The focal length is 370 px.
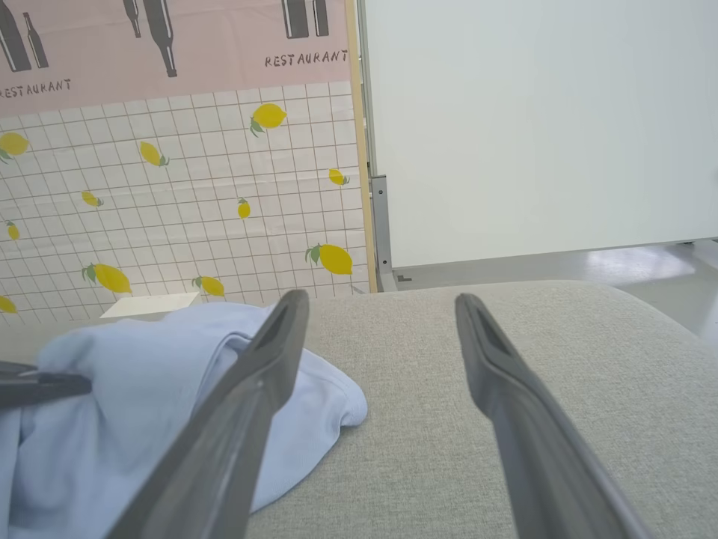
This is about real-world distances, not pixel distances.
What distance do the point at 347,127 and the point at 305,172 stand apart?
14.1cm

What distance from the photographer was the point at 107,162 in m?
0.85

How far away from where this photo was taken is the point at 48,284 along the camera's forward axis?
3.239ft

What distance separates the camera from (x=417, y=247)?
114.4cm

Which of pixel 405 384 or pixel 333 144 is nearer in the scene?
pixel 405 384

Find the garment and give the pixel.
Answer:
(136, 388)

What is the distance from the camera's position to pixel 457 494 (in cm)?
21.8

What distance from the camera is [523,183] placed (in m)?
1.06

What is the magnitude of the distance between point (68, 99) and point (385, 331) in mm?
891

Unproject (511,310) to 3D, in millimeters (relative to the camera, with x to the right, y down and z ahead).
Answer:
(169, 45, 404)

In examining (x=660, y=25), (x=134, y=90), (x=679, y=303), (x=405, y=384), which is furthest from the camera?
(x=679, y=303)

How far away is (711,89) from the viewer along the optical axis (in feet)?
3.11

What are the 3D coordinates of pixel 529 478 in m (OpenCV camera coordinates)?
(0.030, 0.036, 0.063)

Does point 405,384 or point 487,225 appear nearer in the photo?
point 405,384

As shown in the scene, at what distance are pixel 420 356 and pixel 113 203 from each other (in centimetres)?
89.1

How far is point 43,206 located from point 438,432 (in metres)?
1.07

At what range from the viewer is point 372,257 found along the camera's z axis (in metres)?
0.96

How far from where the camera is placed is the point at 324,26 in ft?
2.46
